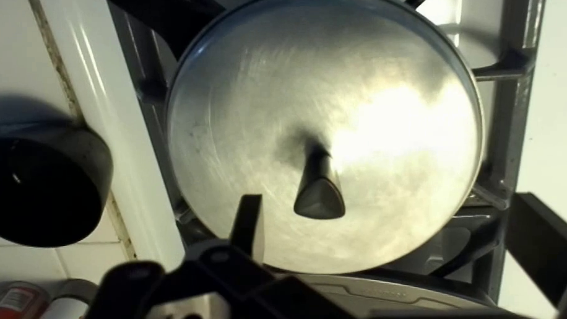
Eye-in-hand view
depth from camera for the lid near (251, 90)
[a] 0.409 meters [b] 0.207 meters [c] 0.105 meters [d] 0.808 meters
[b] 0.207 meters
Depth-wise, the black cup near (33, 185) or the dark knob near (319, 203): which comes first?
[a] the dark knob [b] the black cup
[a] the dark knob
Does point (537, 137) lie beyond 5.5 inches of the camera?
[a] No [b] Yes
[b] Yes
